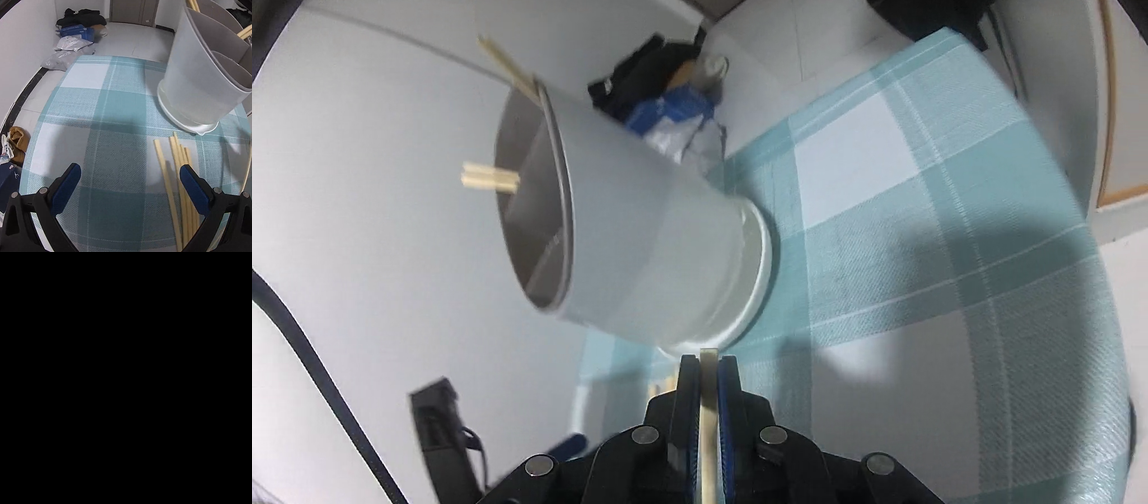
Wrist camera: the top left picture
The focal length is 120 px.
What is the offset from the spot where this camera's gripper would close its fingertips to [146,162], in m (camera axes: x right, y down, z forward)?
(0.020, 0.000, 0.004)

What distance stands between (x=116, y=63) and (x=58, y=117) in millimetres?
154

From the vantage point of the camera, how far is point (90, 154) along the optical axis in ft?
0.430

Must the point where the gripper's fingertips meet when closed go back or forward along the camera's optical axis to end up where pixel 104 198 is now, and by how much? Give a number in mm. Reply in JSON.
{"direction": "back", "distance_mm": 19}

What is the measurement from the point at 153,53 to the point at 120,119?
3.979 ft

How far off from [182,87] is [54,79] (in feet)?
3.230

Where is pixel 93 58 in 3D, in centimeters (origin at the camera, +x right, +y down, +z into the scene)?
(-7.0, -14.8, 22.4)

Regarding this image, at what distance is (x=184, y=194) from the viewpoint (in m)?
0.112

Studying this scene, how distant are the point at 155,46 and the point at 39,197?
1539 mm

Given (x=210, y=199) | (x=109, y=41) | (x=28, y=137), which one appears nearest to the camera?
(x=210, y=199)

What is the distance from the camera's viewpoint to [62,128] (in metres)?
0.142

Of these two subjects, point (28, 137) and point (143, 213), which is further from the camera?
point (28, 137)

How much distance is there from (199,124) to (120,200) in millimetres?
135

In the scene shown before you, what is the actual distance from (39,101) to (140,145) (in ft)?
2.828

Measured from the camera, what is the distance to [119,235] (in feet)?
0.289

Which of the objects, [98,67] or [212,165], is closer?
[212,165]

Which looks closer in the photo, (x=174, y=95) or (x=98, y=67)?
(x=174, y=95)

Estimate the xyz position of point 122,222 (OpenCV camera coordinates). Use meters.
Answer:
(-0.005, 0.102, 0.097)

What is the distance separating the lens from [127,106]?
168 mm

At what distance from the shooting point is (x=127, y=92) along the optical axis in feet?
0.594

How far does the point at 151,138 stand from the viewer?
0.147 metres

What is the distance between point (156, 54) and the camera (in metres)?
1.048

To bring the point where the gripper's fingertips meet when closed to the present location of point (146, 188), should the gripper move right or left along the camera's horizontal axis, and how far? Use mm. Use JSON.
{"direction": "right", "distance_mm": 19}

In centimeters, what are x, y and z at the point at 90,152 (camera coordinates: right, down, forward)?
(-4.1, 3.0, 13.2)

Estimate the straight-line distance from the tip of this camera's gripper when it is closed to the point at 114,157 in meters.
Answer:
0.019

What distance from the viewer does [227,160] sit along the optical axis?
0.138 meters

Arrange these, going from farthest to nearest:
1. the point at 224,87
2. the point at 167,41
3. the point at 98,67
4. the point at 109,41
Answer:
1. the point at 167,41
2. the point at 109,41
3. the point at 98,67
4. the point at 224,87
